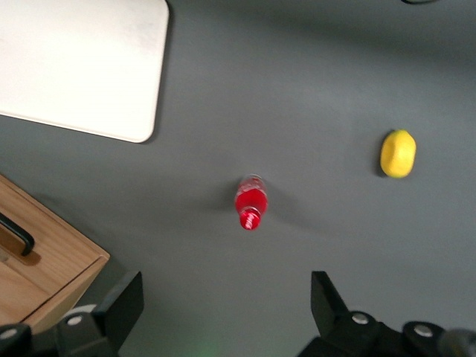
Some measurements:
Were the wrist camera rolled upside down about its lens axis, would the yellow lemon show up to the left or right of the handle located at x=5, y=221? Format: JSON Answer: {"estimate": "left"}
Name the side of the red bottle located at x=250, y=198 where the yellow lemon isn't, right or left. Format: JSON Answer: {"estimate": "left"}
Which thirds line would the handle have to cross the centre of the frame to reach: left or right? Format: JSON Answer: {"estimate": "right"}
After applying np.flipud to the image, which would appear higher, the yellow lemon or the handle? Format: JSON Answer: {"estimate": "the handle"}
